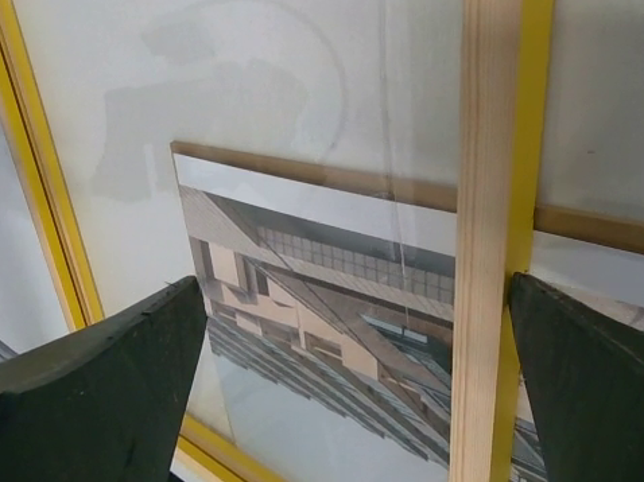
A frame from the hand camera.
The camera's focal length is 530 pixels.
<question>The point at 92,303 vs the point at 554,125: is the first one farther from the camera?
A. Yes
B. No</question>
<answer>A</answer>
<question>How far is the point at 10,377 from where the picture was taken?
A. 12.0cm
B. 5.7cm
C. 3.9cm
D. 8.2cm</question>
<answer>D</answer>
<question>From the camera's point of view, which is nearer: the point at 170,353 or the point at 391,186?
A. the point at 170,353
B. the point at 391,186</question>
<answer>A</answer>
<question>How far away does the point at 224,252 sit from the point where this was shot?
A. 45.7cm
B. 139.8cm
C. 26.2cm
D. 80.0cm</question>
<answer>C</answer>
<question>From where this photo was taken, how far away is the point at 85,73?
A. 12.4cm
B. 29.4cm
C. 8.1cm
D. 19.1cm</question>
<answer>B</answer>
